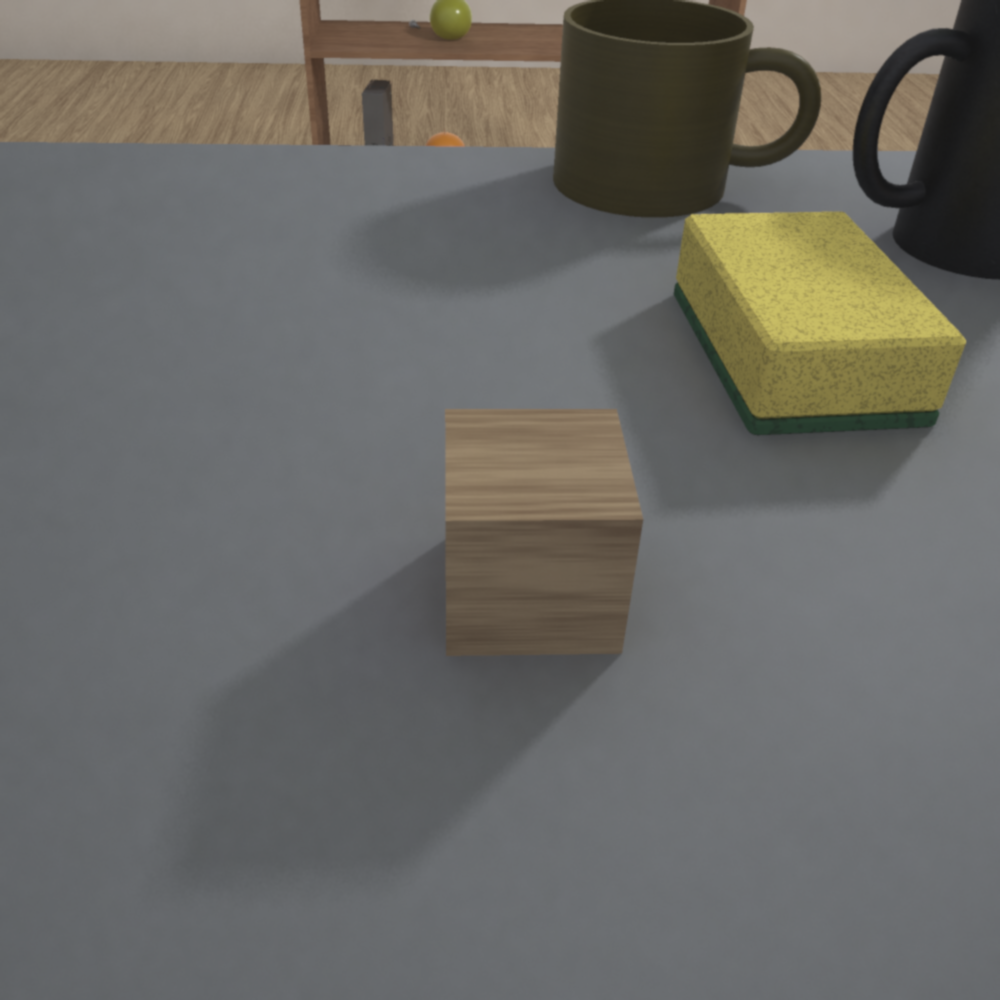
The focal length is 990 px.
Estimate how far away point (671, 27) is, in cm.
48.5
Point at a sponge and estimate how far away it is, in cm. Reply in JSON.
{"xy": [813, 324], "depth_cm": 31.6}
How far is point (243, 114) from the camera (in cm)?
292.9
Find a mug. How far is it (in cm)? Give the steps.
Location: (948, 149)
Edge pixels: (926, 31), (926, 263)
Apparent span = 263 - 31 = 232 px
Real span ≈ 9.5 cm
Depth = focal length × real span / apparent span = 990 × 9.5 / 232 = 40.5 cm
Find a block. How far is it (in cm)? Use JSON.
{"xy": [538, 532], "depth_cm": 22.3}
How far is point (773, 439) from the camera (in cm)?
32.5
